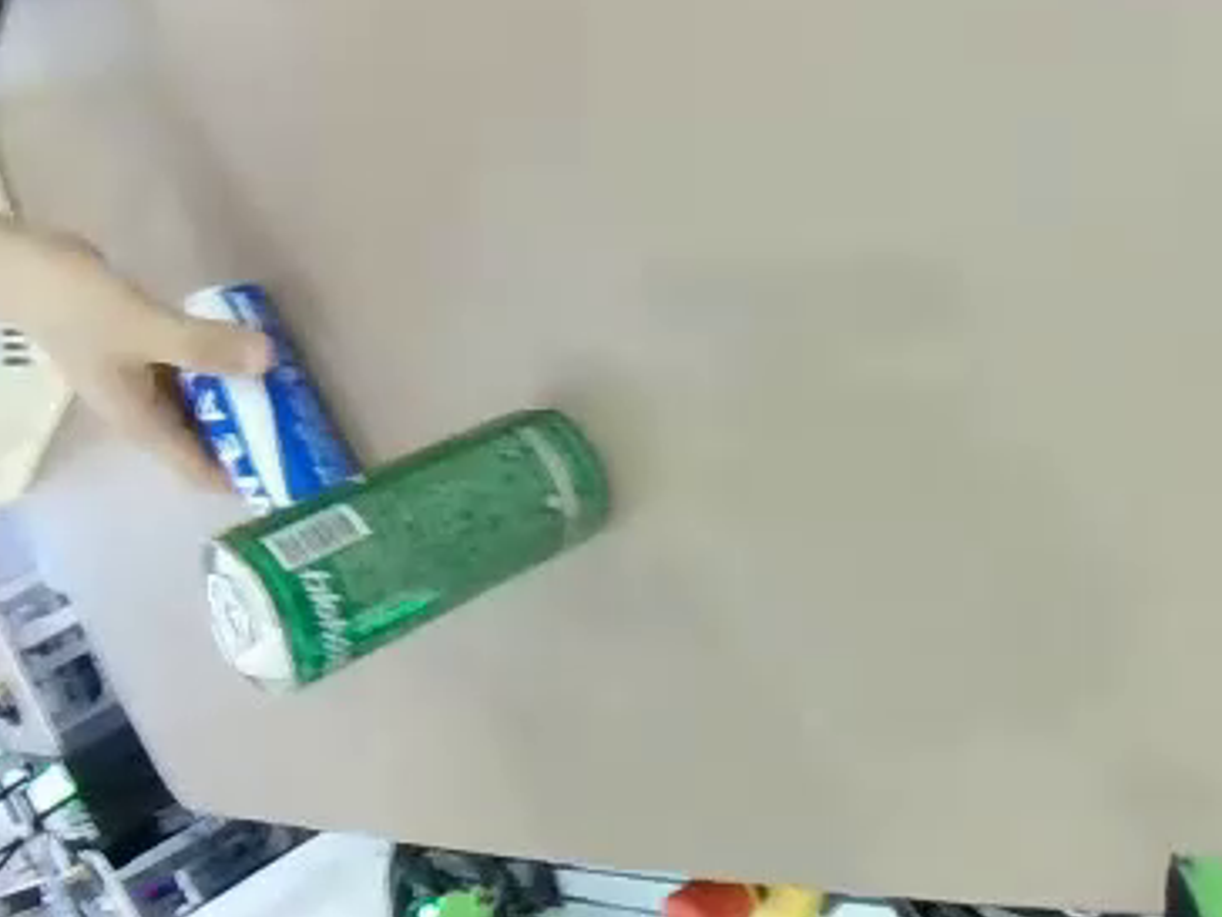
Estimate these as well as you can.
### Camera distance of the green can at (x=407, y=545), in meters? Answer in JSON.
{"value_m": 0.340}

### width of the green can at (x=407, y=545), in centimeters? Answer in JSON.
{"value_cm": 4.7}

